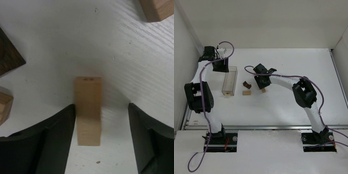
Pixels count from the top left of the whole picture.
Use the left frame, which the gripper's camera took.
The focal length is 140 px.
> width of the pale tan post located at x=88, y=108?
2.4 centimeters
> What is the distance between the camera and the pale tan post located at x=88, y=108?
13.7 centimeters
